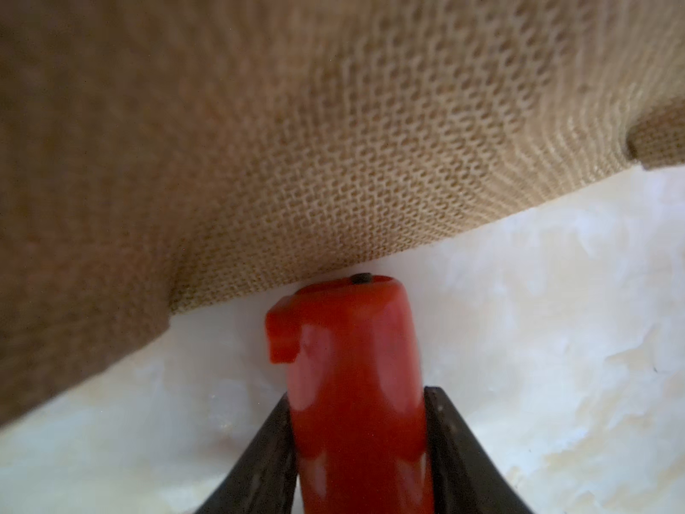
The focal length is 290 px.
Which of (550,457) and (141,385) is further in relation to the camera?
(550,457)

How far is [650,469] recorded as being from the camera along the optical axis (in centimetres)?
12.0

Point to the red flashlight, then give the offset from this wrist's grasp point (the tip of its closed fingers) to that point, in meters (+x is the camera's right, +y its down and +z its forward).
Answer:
(352, 347), offset (-0.004, -0.028, -0.032)

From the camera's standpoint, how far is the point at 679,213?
0.354 ft

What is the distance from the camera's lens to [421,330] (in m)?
0.101

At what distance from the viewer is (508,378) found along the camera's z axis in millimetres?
107

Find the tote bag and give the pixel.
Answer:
(256, 155)

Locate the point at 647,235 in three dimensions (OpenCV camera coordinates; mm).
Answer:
(122, -8, 107)

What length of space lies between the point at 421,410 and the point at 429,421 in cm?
1.0

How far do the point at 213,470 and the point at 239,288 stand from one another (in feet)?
0.199

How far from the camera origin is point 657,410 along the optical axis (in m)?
0.117

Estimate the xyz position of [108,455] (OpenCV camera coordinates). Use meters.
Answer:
(-0.071, 0.057, 0.094)

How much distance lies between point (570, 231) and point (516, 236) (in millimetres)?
23

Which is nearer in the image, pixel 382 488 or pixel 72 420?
pixel 382 488

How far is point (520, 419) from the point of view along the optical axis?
0.110 m

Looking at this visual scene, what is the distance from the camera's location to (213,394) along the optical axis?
0.314 feet

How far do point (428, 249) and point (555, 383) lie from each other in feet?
0.244

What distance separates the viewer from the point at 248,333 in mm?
95

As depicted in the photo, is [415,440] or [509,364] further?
[509,364]
